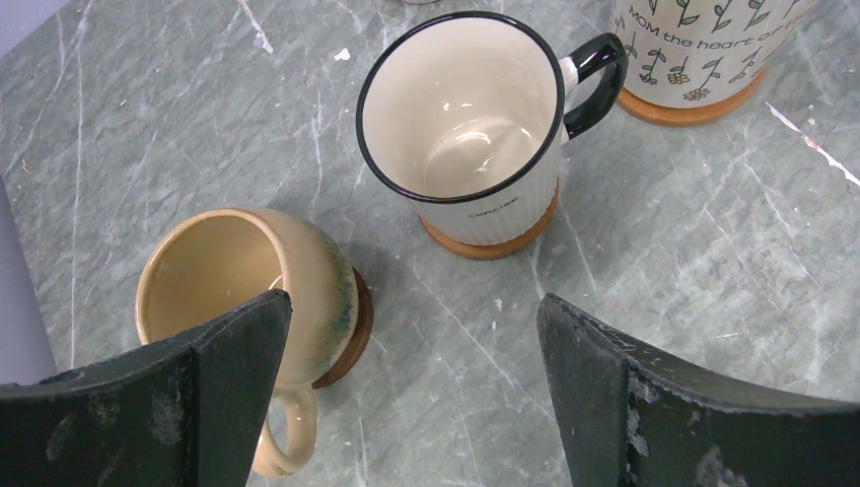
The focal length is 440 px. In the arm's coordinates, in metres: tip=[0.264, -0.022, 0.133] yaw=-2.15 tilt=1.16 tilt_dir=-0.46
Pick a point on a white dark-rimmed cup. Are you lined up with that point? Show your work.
White dark-rimmed cup: at (467, 122)
Spot straight below the gripper: (474, 326)
Error right in the image ≈ 0.006 m
Error up in the image ≈ 0.107 m
Image right, in the arm's axes = (cos(yaw), sin(yaw)) = (cos(-2.15), sin(-2.15)) = (-0.547, -0.837)
Image up, in the arm's axes = (-sin(yaw), cos(yaw)) = (0.837, -0.547)
Move = error right × image right + error up × image up = 0.006 × (-0.547, -0.837) + 0.107 × (0.837, -0.547) = (0.086, -0.064) m
New position = tip + move = (0.264, -0.022) + (0.086, -0.064) = (0.350, -0.086) m
Length of the move = √(0.086² + (-0.064)²) = 0.107 m
Lined up (within 0.02 m)? 0.107 ≥ 0.02, so no
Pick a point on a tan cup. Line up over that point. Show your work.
Tan cup: at (243, 279)
Spot straight below the gripper: (474, 326)
Error right in the image ≈ -0.133 m
Error up in the image ≈ 0.026 m
Image right, in the arm's axes = (cos(yaw), sin(yaw)) = (cos(-2.15), sin(-2.15)) = (-0.547, -0.837)
Image up, in the arm's axes = (-sin(yaw), cos(yaw)) = (0.837, -0.547)
Move = error right × image right + error up × image up = -0.133 × (-0.547, -0.837) + 0.026 × (0.837, -0.547) = (0.095, 0.097) m
New position = tip + move = (0.264, -0.022) + (0.095, 0.097) = (0.359, 0.075) m
Length of the move = √(0.095² + 0.097²) = 0.136 m
Lined up before the move (within 0.02 m)? 0.136 ≥ 0.02, so no
